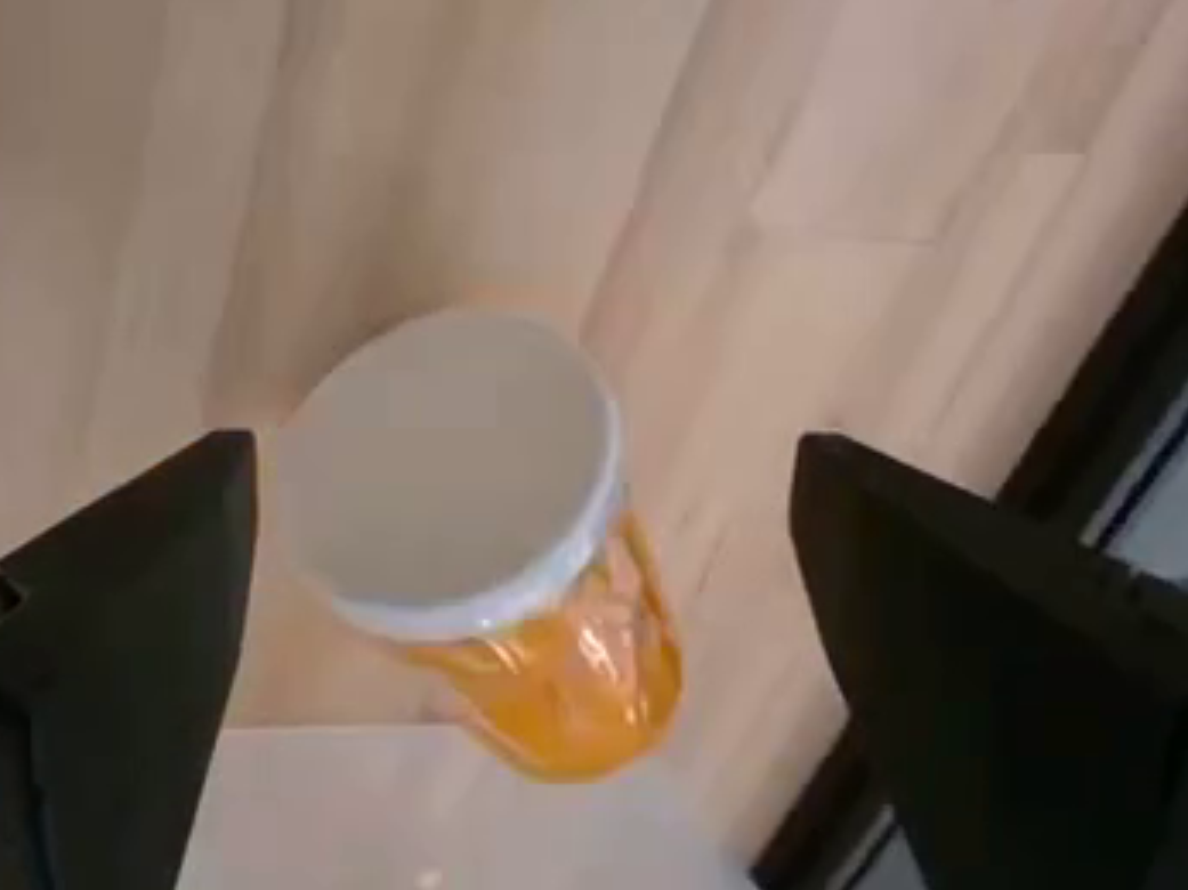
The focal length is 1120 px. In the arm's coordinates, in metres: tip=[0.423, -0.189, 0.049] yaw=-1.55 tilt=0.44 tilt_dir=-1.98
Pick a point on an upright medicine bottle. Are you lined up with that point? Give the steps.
Upright medicine bottle: at (474, 532)
Where the gripper would land: (376, 260)
Error right in the image ≈ -0.002 m
Error up in the image ≈ -0.014 m
Image right, in the arm's axes = (cos(yaw), sin(yaw)) = (cos(-1.55), sin(-1.55)) = (0.021, -1.000)
Image up, in the arm's axes = (-sin(yaw), cos(yaw)) = (1.000, 0.021)
Move = error right · image right + error up · image up = -0.002 · (0.021, -1.000) + (-0.014) · (1.000, 0.021) = (-0.014, 0.002) m
Target = tip + move = (0.423, -0.189) + (-0.014, 0.002) = (0.409, -0.187) m
Distance to move = √((-0.014)² + 0.002²) = 0.014 m
Lined up (within 0.02 m)? 0.014 < 0.02, so yes
